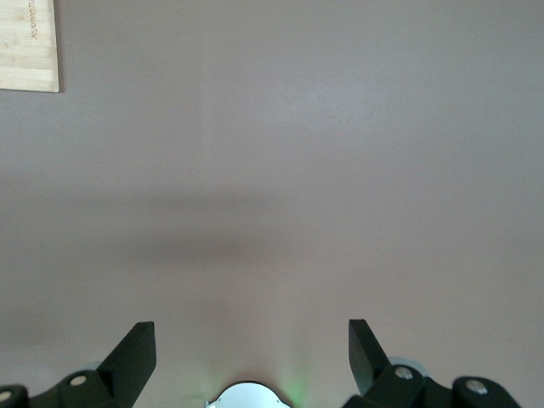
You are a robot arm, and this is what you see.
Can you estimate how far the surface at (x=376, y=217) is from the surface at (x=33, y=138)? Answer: Approx. 0.663m.
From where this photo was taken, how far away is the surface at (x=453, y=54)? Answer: Approx. 0.570m.
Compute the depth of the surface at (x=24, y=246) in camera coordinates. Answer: Approx. 0.650m.
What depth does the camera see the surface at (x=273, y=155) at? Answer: Approx. 0.610m.
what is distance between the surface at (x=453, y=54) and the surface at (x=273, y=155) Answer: Approx. 0.361m.
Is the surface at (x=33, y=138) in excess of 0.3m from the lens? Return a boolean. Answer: True
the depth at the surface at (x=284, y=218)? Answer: Approx. 0.633m.
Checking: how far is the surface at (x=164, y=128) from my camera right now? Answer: Approx. 0.602m.
